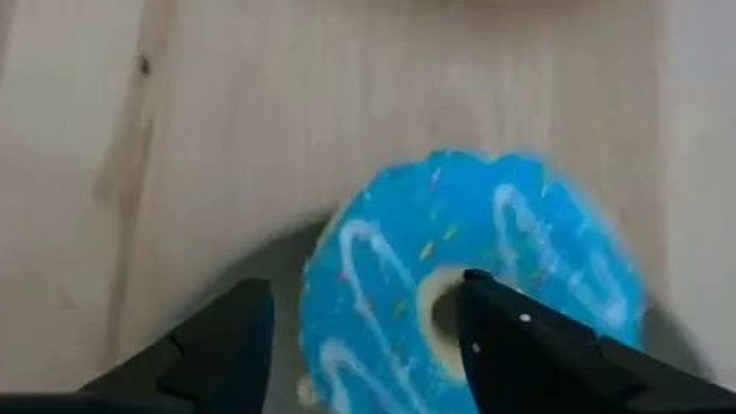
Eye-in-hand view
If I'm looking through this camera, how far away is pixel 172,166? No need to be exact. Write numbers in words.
Sixteen centimetres.
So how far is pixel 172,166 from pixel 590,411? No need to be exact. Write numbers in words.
Thirteen centimetres.
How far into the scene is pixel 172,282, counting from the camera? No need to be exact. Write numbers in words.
Fifteen centimetres.
